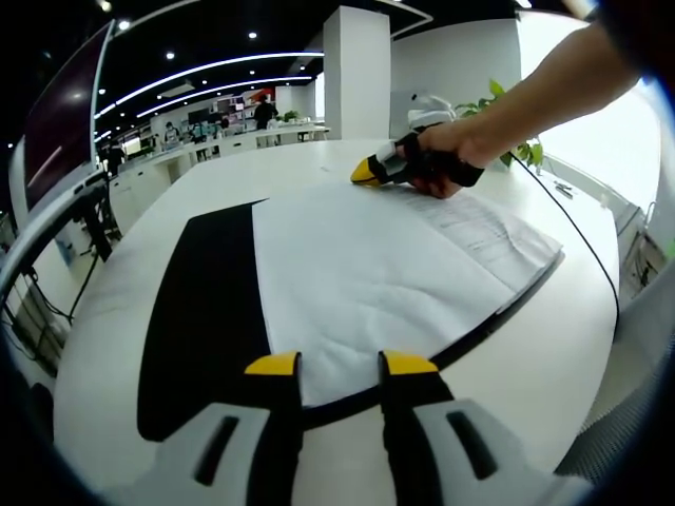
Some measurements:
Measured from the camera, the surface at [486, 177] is 50.4 cm away.
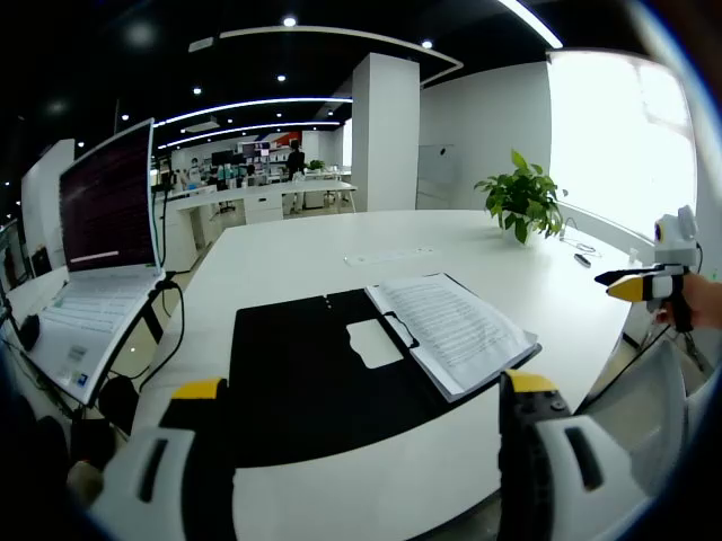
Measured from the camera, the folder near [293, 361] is 32.1 cm away.
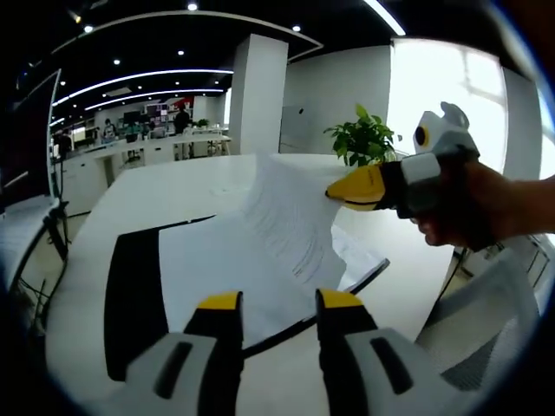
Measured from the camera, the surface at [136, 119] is 352.6 cm away.
